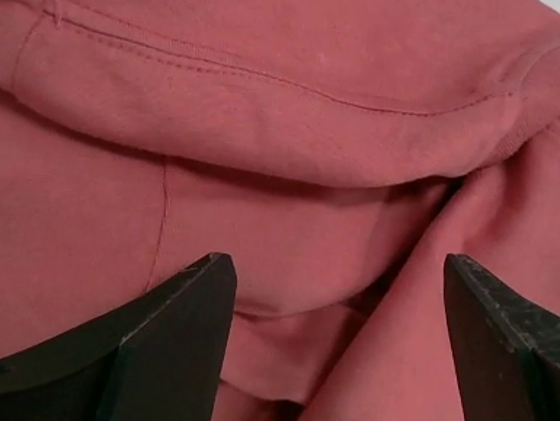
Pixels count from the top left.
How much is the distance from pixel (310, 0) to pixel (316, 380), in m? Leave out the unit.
0.121
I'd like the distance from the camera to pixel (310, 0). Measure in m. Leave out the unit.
0.177
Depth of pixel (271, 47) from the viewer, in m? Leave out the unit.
0.175
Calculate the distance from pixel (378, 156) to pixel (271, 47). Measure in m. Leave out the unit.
0.047
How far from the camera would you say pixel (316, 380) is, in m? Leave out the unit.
0.185
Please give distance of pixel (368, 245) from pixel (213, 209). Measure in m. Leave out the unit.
0.057
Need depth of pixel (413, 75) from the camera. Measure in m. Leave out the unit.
0.189
